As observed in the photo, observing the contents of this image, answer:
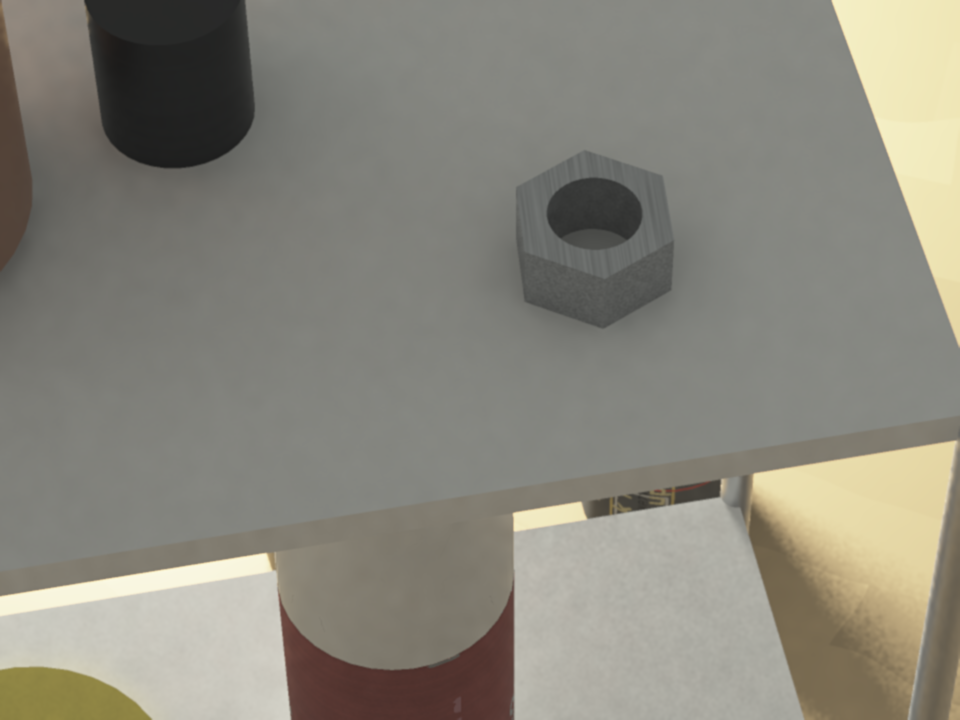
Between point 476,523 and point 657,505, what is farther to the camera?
point 657,505

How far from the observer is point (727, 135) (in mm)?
746

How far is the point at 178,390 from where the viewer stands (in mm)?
701

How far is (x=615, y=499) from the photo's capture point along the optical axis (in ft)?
4.146

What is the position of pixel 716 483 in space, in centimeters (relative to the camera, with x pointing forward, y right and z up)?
(125.6, 9.0, -4.7)

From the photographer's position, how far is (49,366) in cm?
70.6

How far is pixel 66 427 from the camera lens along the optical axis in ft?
2.282

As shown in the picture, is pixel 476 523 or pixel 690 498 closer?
pixel 476 523

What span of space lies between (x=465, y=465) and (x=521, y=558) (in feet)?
0.958

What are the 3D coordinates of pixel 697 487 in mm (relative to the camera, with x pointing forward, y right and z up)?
(1251, 82, -48)

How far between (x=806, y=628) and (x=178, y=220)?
58.8cm

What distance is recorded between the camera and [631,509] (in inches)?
49.71

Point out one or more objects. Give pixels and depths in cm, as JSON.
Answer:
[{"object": "cylinder", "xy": [172, 78], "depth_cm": 71.8}]

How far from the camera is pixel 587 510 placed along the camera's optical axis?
129.1cm

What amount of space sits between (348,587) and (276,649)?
16.7 centimetres

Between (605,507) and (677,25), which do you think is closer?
(677,25)

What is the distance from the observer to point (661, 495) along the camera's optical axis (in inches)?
49.25

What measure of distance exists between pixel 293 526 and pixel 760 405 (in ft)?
0.335
